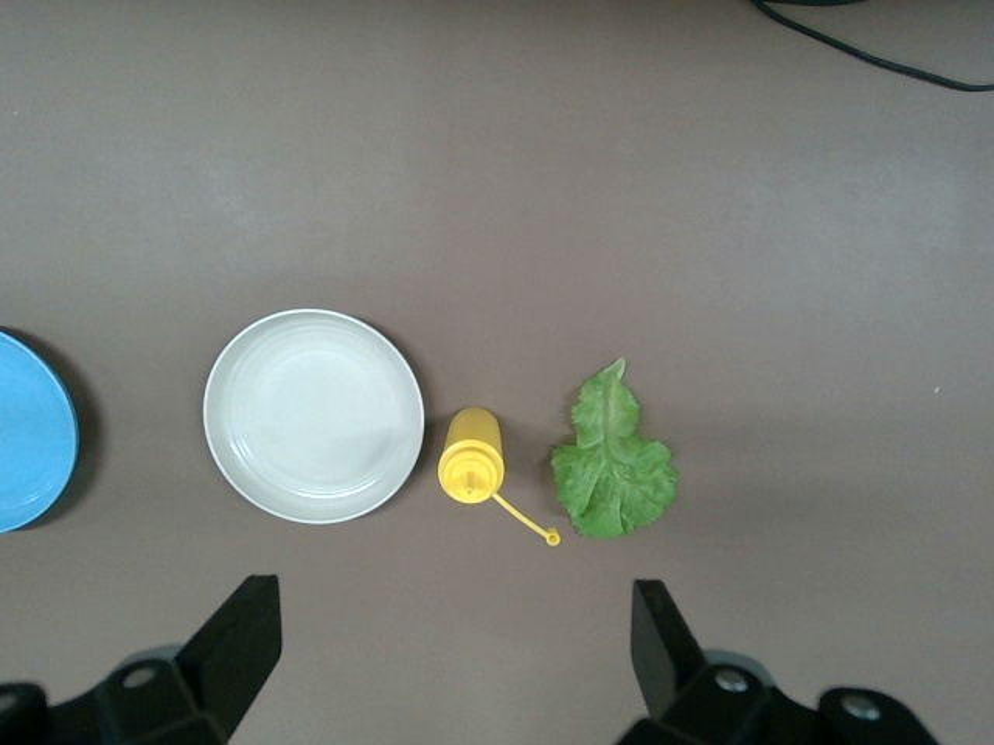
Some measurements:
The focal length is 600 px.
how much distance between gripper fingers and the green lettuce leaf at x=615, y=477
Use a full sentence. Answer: The fingertips are 42.6 centimeters from the green lettuce leaf at x=615, y=477.
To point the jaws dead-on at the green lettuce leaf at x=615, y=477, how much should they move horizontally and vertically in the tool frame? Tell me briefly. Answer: You'd move 12.4 centimeters right and 8.4 centimeters down.
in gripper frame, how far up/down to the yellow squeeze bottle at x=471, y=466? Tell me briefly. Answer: Move 3.5 centimeters down.
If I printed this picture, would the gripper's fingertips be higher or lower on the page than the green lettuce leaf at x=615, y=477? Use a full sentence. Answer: The gripper's fingertips are lower in the picture.
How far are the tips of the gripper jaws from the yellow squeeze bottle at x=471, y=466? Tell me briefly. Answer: 26.0 centimeters, roughly.
